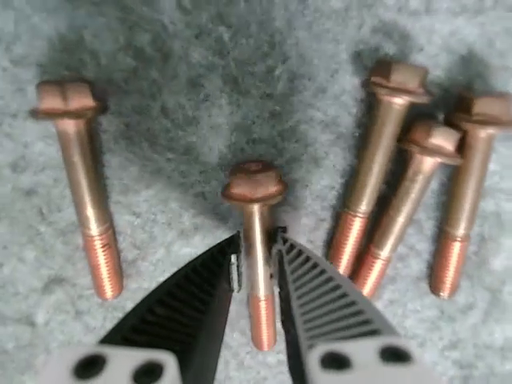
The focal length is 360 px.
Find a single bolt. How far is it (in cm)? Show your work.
Location: (81, 184)
Edge pixels: (56, 81), (119, 257)
Apparent size = √((119 − 56)² + (257 − 81)²) = 187 px
Physical size ≈ 7.1 cm
Depth = focal length × physical size / apparent size = 360 × 7.1 / 187 = 13.7 cm
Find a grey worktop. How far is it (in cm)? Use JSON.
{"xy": [209, 72], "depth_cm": 13.0}
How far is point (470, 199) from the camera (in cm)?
14.0
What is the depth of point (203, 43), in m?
0.127
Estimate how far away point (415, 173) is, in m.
0.137
